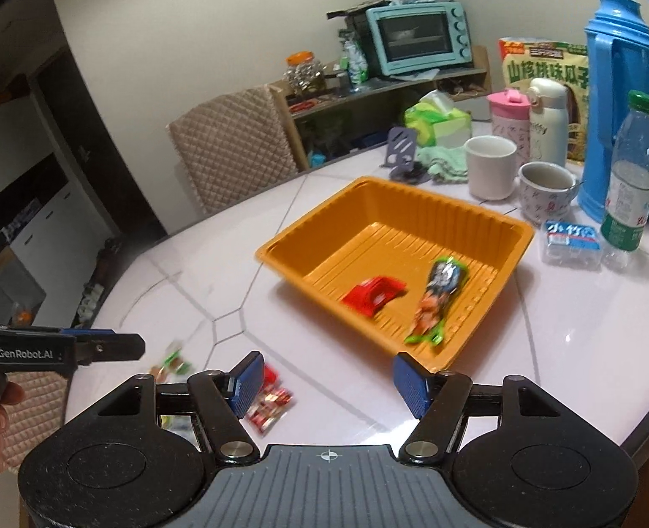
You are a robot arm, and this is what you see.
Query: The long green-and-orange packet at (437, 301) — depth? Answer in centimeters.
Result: 31.3
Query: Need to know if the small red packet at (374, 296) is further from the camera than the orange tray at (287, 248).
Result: no
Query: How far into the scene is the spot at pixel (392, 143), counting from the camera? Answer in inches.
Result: 21.3
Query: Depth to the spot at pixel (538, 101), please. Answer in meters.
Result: 0.345
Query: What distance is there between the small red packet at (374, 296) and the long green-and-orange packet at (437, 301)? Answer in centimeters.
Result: 7.4
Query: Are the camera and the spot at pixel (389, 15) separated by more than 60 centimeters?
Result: yes
